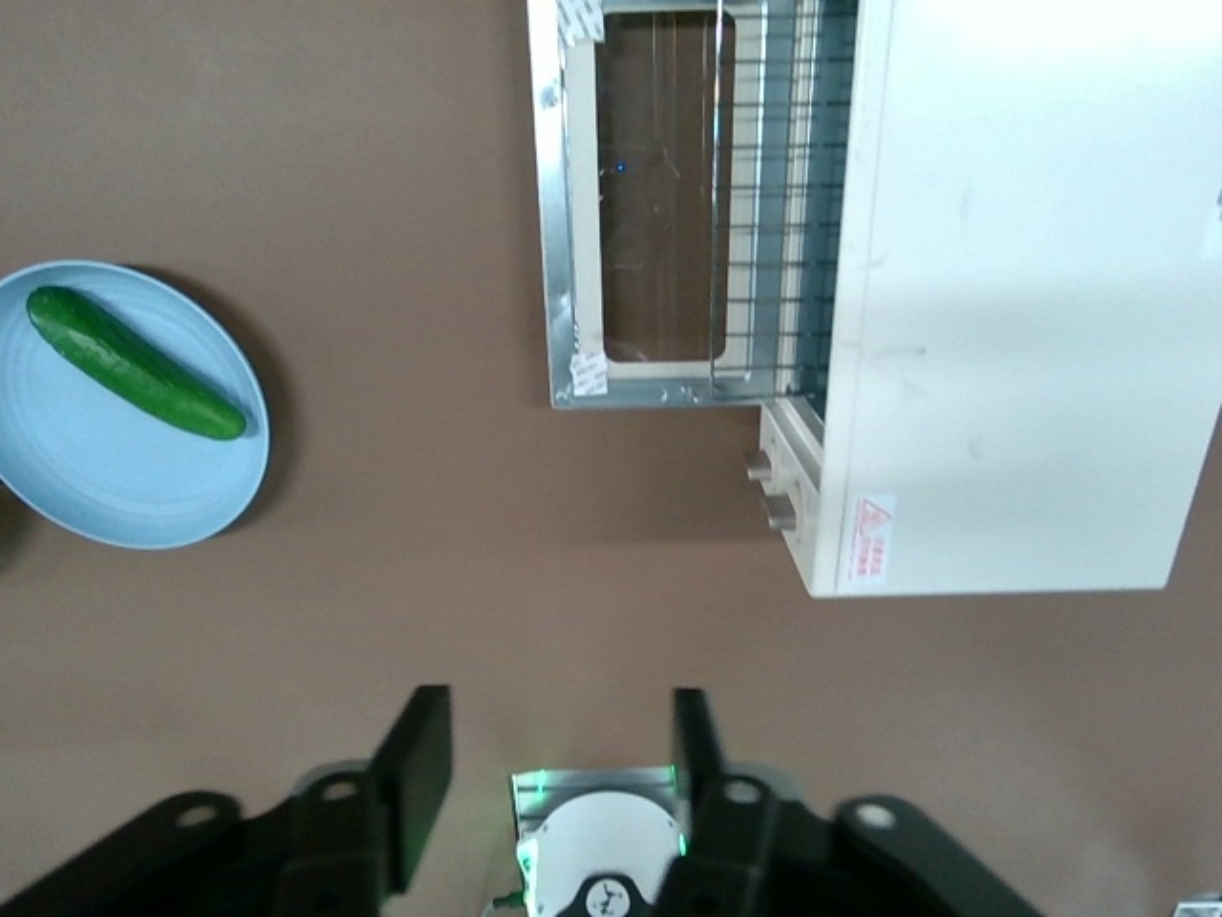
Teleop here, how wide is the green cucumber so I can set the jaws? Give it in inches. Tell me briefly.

roughly 1.7 inches

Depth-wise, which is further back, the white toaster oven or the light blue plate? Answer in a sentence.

My answer is the light blue plate.

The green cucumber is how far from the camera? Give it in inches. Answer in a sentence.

The green cucumber sits about 20.1 inches away.

